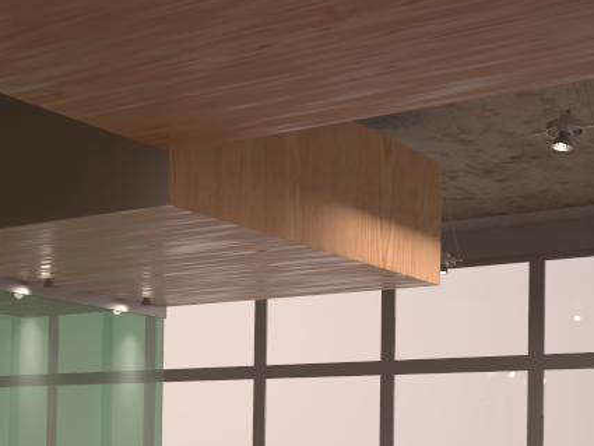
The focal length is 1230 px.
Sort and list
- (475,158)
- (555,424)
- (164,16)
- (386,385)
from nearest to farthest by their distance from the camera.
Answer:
(164,16) < (475,158) < (555,424) < (386,385)

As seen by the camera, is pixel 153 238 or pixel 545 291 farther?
pixel 545 291

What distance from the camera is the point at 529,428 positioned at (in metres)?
7.95

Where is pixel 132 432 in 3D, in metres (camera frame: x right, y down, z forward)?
(-0.86, 1.09, 6.39)

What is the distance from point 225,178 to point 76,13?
5.22 feet

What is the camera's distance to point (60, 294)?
6.00m

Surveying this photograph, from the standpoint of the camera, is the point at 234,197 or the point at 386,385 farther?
the point at 386,385

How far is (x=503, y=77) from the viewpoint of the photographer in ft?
11.4

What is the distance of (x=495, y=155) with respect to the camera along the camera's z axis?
6795 millimetres

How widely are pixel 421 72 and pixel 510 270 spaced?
16.3ft

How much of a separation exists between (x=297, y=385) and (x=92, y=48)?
19.5 feet

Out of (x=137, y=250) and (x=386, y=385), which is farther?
(x=386, y=385)

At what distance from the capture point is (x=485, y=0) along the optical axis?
2924 millimetres

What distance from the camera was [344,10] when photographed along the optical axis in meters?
2.96

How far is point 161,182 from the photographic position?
4.17 meters

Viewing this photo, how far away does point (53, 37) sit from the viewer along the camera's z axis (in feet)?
10.1

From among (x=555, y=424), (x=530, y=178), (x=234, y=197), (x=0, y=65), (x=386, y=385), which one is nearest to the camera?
(x=0, y=65)

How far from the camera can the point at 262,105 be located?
145 inches

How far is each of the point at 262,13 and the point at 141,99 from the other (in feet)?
2.43

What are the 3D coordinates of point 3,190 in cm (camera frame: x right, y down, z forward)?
(-108, -13, 455)

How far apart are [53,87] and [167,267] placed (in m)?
2.05

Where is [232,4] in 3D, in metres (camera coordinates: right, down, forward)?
(-0.15, -0.48, 2.90)

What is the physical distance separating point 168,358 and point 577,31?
6712 mm
